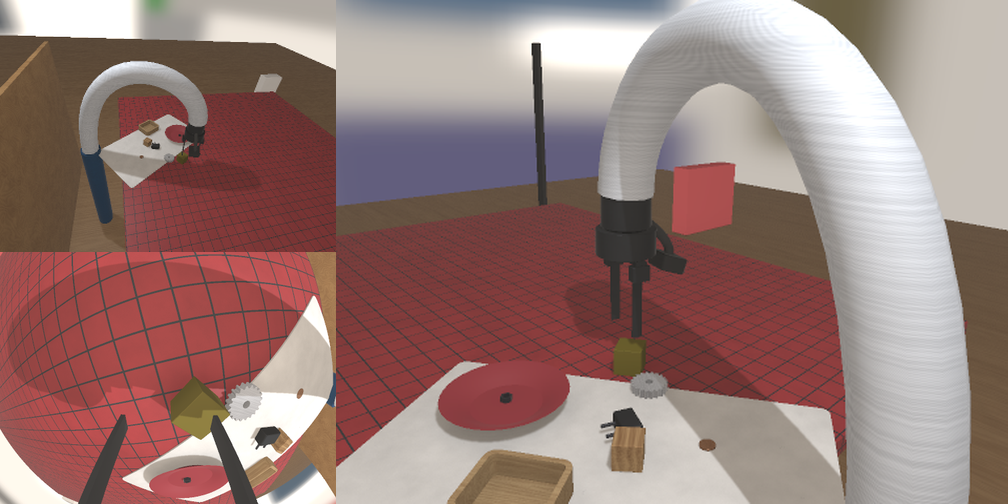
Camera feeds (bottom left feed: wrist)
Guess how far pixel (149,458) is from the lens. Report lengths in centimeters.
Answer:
17.9
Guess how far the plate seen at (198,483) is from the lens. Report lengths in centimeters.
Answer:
20.3
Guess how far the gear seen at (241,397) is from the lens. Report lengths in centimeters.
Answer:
12.7
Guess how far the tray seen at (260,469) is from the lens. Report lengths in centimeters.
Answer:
17.6
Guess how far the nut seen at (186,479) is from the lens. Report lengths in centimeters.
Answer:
18.5
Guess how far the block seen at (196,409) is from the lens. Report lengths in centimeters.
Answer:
10.3
